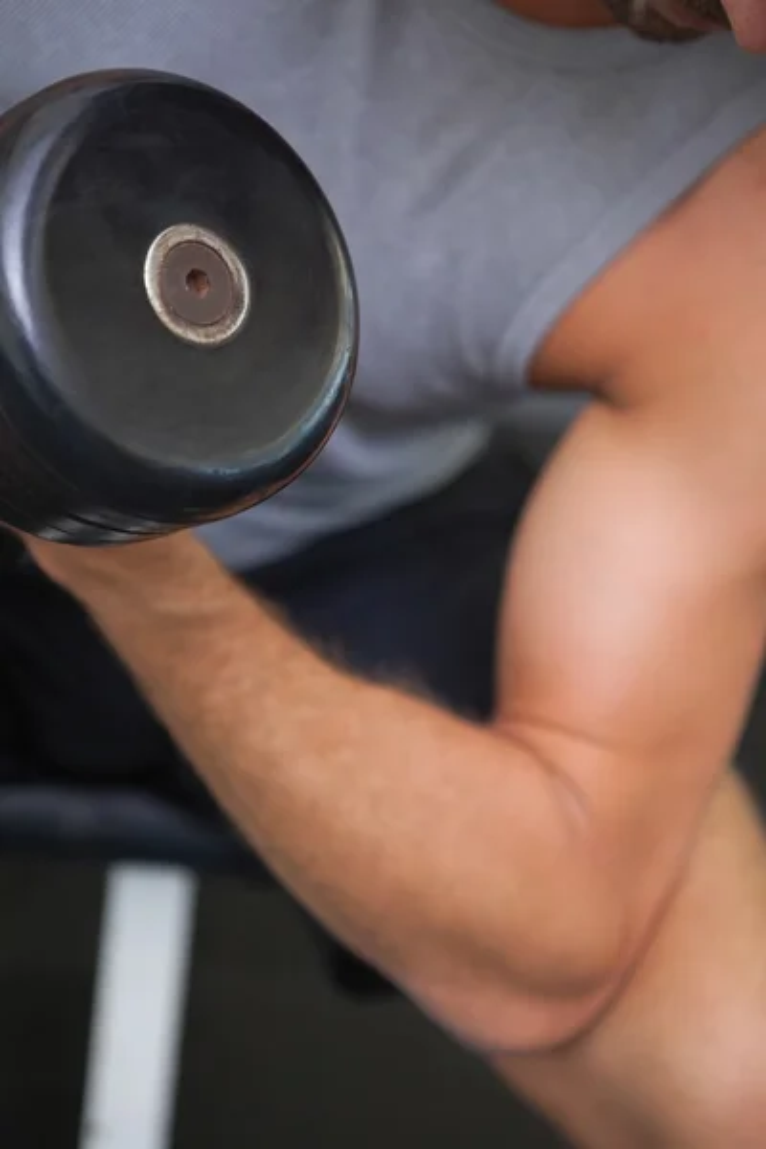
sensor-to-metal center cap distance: 65.5 centimeters
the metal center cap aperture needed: 3.8 centimeters
